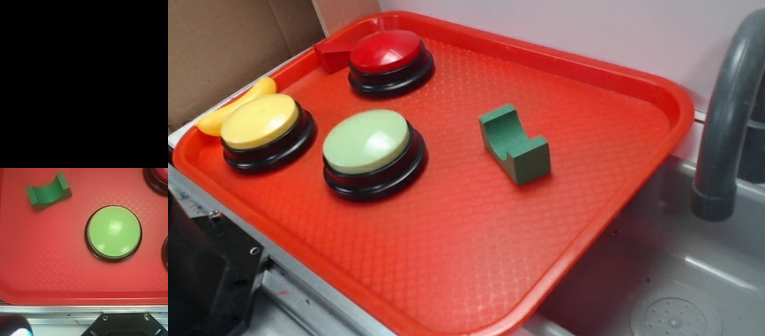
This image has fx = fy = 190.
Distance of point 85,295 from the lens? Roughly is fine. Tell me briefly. Approximately 29 cm.
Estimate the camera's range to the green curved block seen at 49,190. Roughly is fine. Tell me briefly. About 31 cm.
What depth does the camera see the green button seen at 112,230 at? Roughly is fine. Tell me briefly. About 27 cm from the camera.
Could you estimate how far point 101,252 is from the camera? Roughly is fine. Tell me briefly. The depth is 27 cm.
